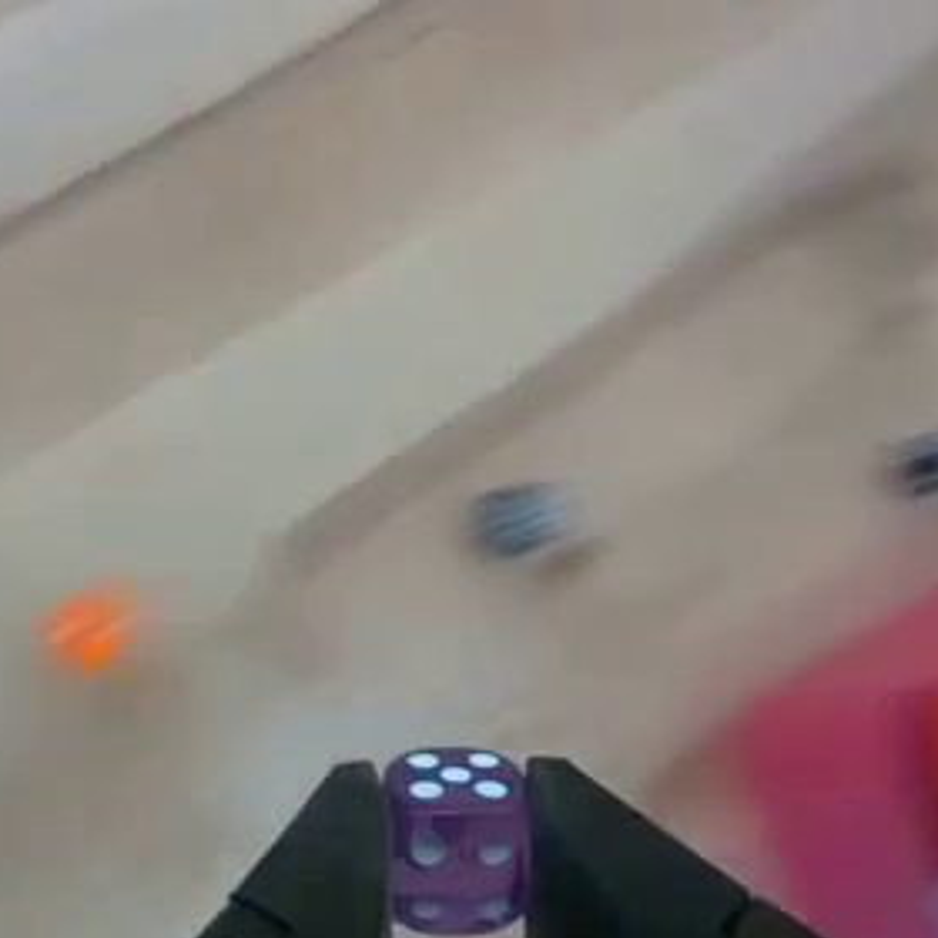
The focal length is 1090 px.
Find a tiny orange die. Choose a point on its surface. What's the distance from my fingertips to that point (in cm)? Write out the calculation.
Where the fingertips would meet: pixel (461, 803), depth ≈ 11.0 cm
Tiny orange die: pixel (88, 628), depth ≈ 24.4 cm
Ahead = object depth − fingertip depth = 24.4 − 11.0 = 13.4 cm
Right of the fingertips ≈ -7.1 cm
Down from the fingertips ≈ -1.6 cm
Total distance = √(ahead² + right² + down²) = √(13.4² + (-7.1)² + (-1.6)²) = 15.2 cm
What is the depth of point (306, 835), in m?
0.09
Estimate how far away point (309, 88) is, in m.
0.27
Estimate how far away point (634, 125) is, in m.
0.30
